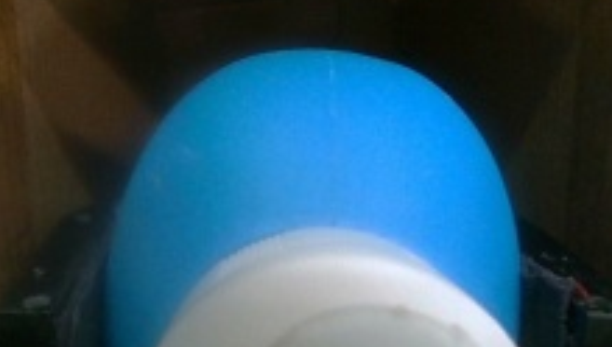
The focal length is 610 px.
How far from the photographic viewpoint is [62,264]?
78 millimetres

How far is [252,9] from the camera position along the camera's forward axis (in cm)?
23.3

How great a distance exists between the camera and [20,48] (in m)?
0.097

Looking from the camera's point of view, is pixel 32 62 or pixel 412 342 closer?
pixel 412 342

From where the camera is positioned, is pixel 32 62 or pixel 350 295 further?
pixel 32 62

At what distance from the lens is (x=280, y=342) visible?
2.18 inches

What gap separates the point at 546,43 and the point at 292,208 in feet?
0.204

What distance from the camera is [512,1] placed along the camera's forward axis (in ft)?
0.365

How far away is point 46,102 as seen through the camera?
3.84 inches

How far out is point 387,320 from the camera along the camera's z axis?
0.057 m

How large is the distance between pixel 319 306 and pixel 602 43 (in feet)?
0.223

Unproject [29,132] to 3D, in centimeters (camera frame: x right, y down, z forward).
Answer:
(-3.9, -0.6, 8.2)

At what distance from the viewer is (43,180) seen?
8.6 cm

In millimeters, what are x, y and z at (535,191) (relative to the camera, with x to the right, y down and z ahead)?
(35, 3, 100)

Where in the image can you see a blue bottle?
(314, 233)

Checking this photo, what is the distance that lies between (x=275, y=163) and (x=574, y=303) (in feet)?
0.127
